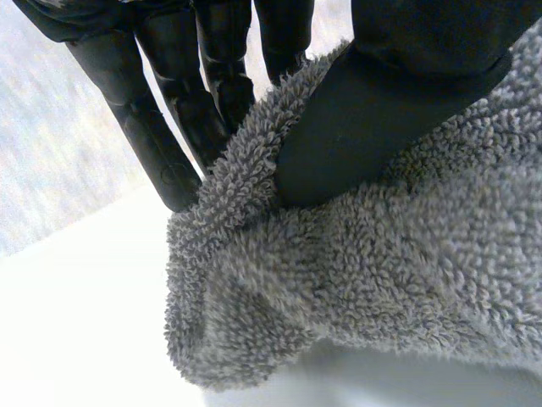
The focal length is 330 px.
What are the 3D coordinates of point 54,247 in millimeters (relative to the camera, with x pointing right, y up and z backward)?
(-339, -64, -515)

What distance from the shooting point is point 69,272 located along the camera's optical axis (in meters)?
0.443

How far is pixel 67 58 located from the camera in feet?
1.548

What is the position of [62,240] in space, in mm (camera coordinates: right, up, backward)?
(-334, -54, -525)

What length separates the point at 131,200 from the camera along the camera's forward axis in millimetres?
566

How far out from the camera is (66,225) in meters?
0.536

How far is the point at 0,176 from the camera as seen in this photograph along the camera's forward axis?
1.572 feet

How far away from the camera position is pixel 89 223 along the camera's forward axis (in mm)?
545

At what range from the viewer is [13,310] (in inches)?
15.80

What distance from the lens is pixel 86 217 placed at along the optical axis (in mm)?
543

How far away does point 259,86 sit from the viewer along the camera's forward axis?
2.067 ft
